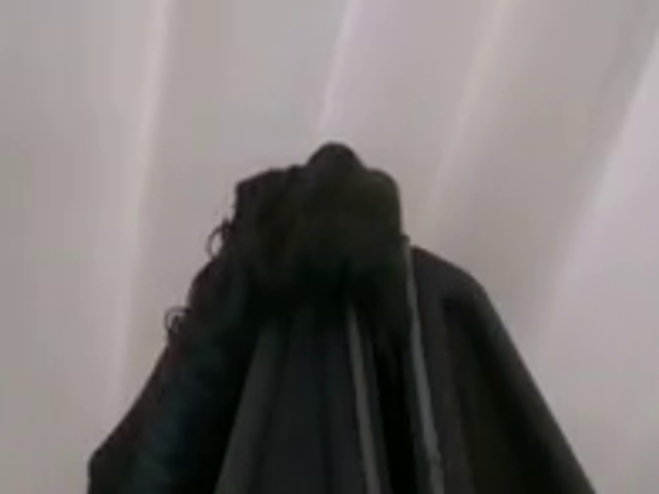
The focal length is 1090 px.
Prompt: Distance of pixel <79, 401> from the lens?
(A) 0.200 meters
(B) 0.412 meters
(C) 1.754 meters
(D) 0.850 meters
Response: D

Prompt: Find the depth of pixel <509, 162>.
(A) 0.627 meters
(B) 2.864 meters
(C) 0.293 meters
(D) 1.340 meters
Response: A

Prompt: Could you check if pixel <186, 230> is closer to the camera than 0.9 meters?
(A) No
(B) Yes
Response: B

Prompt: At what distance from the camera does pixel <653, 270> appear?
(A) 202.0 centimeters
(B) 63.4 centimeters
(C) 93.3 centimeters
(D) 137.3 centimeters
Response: B

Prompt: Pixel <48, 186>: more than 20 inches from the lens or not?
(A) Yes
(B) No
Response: A

